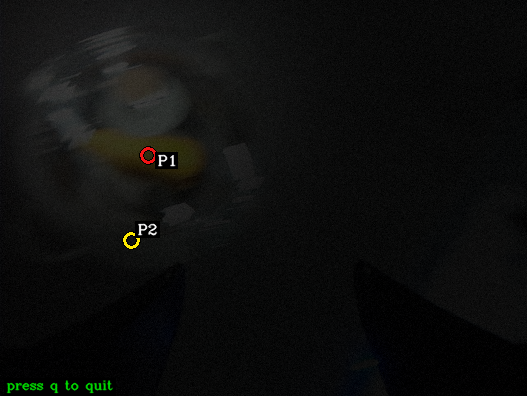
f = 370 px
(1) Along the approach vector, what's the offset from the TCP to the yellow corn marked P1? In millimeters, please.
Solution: 229 mm.
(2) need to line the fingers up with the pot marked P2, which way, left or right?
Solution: Left.
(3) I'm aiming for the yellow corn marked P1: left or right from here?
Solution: Left.
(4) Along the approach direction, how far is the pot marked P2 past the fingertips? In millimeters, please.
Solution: 190 mm.
